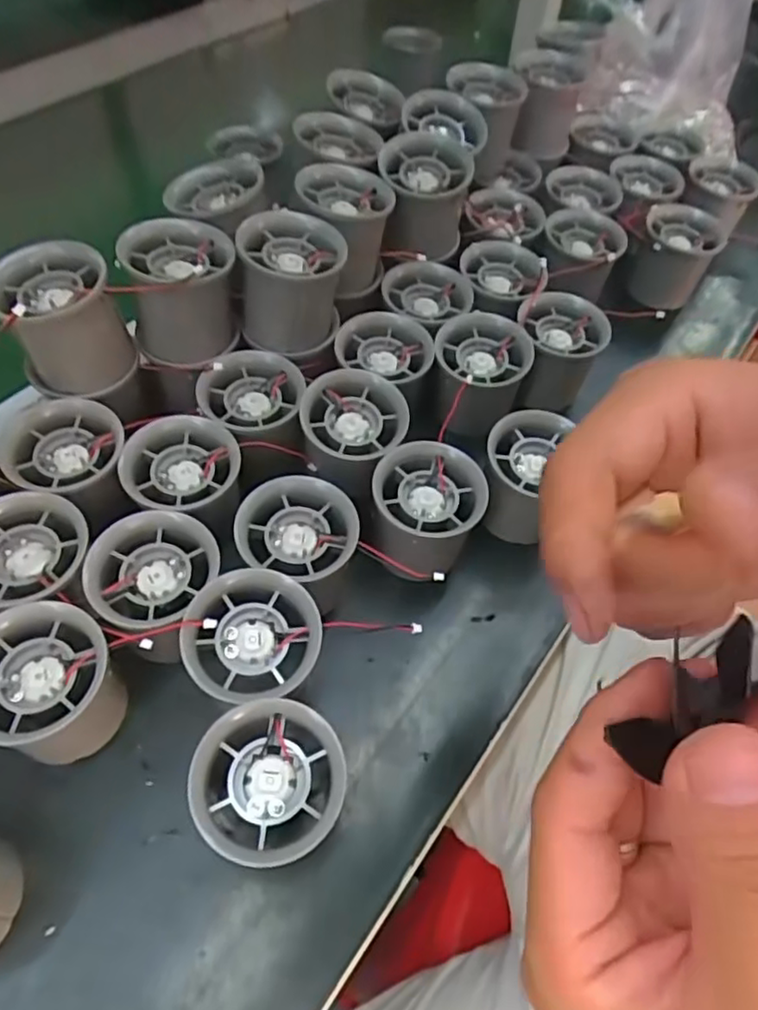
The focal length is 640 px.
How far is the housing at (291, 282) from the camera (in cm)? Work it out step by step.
Opposite edges: (287, 209), (287, 356)
Actual span ≈ 8.1 cm
Span in the image = 356 − 209 = 147 px
Depth = focal length × actual span / span in the image = 640 × 8.1 / 147 = 35.3 cm
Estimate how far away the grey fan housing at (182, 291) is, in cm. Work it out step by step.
Opposite edges: (175, 218), (176, 365)
Actual span ≈ 7.7 cm
Span in the image = √((176 − 175)² + (365 − 218)²) = 147 px
Depth = focal length × actual span / span in the image = 640 × 7.7 / 147 = 33.5 cm
